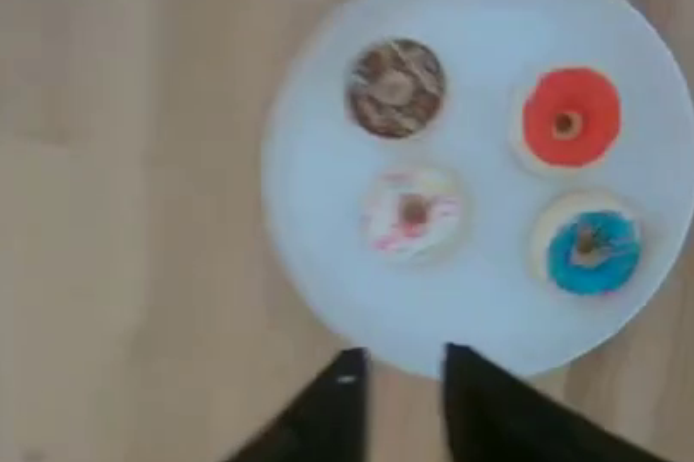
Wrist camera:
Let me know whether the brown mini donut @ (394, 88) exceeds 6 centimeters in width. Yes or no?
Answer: No
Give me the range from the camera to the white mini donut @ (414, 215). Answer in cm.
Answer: 27.2 centimeters
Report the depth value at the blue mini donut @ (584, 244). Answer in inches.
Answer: 10.2 inches
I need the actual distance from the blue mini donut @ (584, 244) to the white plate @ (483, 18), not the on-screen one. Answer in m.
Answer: 0.113 meters
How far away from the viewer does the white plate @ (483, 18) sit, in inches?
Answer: 9.7 inches
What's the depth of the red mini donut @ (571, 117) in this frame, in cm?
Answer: 25.0 centimeters
